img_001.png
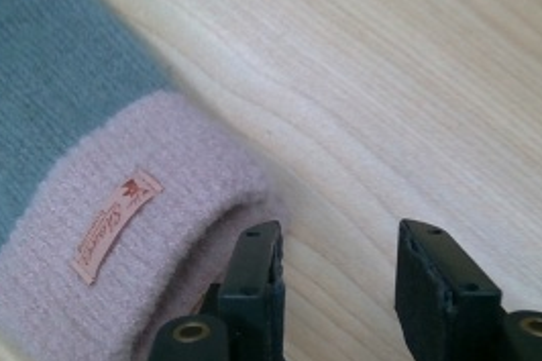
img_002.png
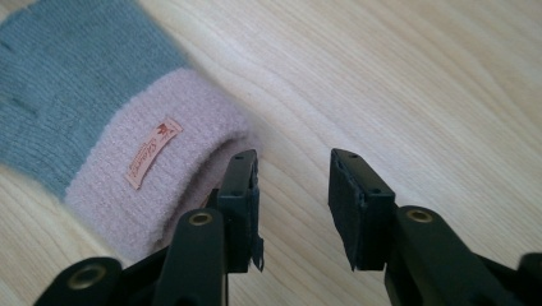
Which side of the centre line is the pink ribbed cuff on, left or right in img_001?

left

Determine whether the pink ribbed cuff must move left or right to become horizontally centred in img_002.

right

